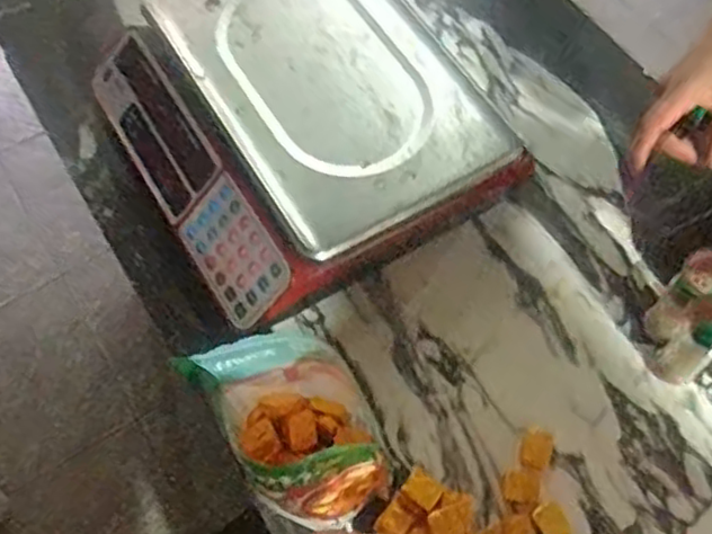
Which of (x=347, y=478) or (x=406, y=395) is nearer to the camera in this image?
(x=347, y=478)

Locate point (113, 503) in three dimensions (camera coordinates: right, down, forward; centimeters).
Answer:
(-52.6, 51.3, 161.2)

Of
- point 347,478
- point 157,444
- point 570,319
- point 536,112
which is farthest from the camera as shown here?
point 157,444

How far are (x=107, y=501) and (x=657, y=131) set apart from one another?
1.39 metres

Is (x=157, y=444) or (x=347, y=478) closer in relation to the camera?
(x=347, y=478)

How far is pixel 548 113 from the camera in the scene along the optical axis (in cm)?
85.6

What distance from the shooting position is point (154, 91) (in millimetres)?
782

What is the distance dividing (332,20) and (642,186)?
35.4cm

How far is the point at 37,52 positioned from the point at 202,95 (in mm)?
317

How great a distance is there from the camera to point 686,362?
0.67 meters

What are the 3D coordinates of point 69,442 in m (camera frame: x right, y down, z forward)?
(-0.638, 0.391, 1.663)

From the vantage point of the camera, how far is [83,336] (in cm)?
174.9

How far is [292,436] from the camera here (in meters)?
0.60

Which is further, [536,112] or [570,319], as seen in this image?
[536,112]

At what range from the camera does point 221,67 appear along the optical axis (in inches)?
28.89

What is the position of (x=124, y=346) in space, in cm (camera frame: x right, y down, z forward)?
(-52.7, 18.3, 171.7)

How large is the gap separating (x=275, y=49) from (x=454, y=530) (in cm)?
47.4

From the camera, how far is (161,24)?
30.14 inches

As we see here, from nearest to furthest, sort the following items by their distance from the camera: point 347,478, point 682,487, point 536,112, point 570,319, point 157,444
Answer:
point 347,478
point 682,487
point 570,319
point 536,112
point 157,444

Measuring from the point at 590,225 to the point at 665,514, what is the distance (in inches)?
11.37

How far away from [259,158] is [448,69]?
0.20m

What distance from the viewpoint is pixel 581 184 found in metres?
0.79

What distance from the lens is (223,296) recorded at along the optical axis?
69.8 centimetres
